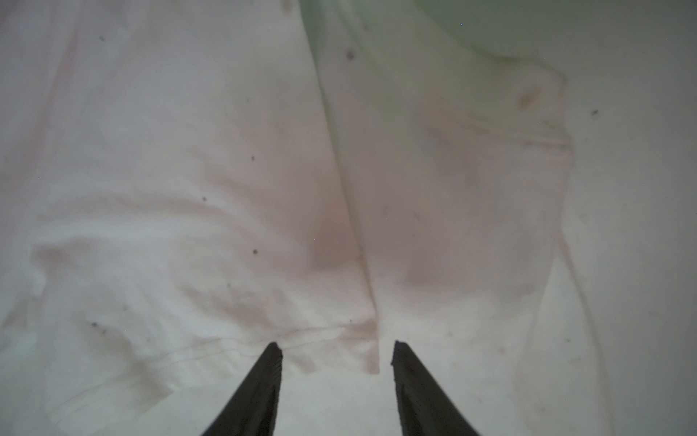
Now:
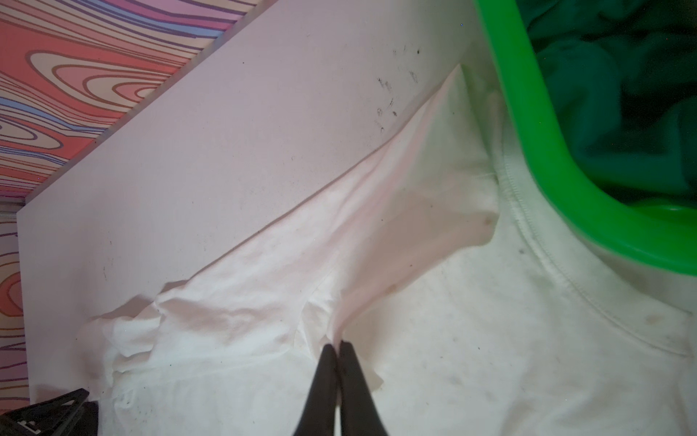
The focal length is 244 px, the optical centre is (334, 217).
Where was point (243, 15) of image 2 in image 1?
out of view
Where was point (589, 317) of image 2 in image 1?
[446, 131]
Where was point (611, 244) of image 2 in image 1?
moved
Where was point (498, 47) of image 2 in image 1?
out of view
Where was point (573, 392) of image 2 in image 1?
[439, 245]
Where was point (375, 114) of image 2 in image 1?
out of view
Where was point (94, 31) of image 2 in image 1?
out of view
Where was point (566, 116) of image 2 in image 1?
moved
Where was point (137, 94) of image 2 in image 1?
out of view
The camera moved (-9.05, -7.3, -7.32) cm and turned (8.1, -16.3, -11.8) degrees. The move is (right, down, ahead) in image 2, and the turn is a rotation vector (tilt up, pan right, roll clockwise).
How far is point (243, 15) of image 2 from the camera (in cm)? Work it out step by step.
In image 1: out of view, so can't triangulate
Depth by eye ≈ 33.1 cm
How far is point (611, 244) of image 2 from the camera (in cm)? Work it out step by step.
In image 1: it moved, so can't triangulate
Depth by eye ≈ 9.9 cm
